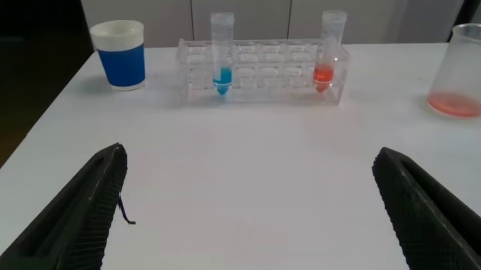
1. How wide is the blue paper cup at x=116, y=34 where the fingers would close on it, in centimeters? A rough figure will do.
roughly 6cm
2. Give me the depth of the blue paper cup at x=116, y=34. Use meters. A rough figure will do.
Somewhere near 0.51m.
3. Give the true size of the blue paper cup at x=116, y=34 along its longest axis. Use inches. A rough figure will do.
It comes to about 4in.
